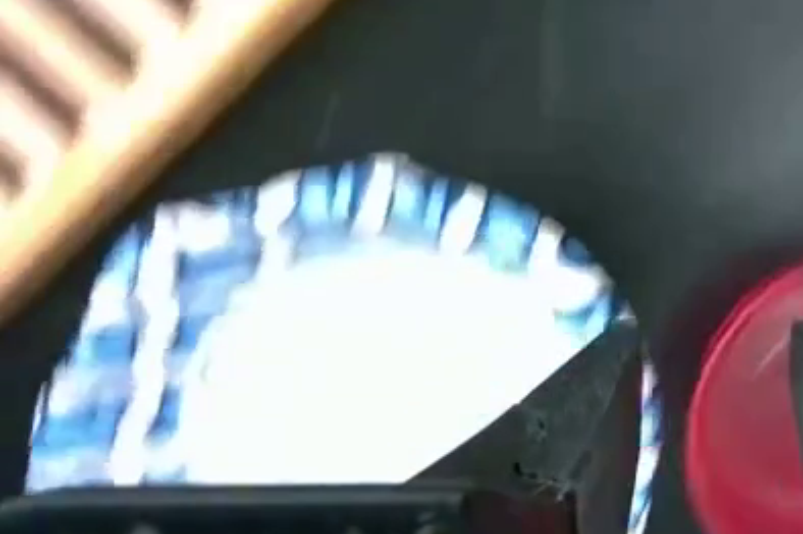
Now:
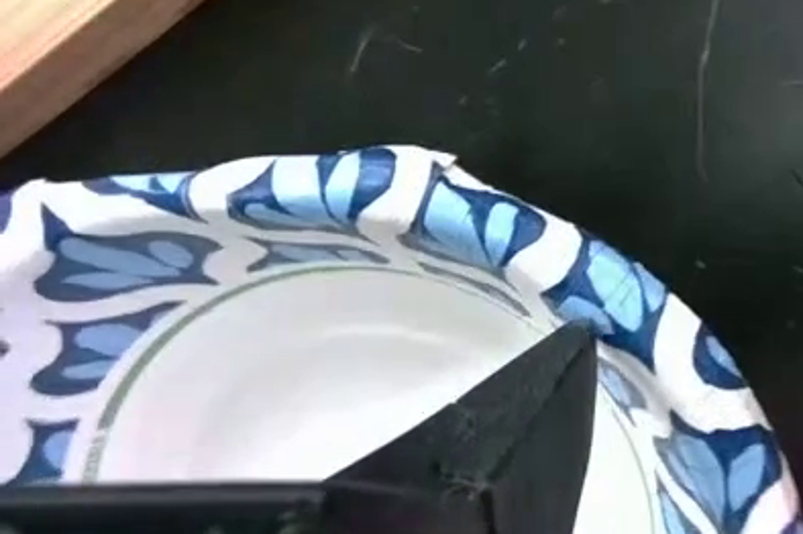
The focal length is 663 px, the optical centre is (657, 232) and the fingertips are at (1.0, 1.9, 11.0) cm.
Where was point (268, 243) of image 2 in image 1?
[297, 249]
